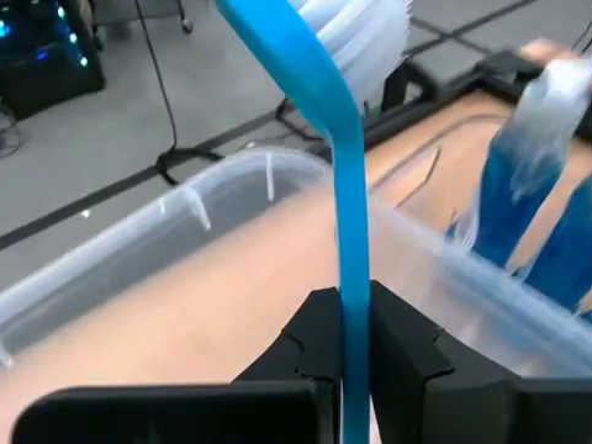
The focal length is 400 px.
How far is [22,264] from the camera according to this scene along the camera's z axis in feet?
4.709

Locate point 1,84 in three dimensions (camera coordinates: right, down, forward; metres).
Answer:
(-1.401, -0.655, 1.935)

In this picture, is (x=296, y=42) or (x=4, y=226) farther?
(x=4, y=226)

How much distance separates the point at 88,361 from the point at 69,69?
225.3 cm

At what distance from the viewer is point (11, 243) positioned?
149.7 centimetres

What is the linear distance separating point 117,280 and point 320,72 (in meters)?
0.285

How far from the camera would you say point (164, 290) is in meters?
0.311

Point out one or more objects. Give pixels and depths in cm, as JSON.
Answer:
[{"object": "light blue dish brush", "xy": [350, 185], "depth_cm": 9.2}]

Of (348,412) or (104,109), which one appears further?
(104,109)

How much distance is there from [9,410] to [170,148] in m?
1.657

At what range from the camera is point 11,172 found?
177.6 cm

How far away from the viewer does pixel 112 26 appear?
2.708 meters

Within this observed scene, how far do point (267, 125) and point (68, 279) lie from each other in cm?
166.6

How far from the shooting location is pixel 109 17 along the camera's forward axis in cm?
243.7

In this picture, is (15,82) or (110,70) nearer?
(15,82)

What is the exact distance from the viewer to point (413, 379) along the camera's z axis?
6.0 cm

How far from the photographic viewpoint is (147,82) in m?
2.226

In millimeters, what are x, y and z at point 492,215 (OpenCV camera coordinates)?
(116, -4, 231)
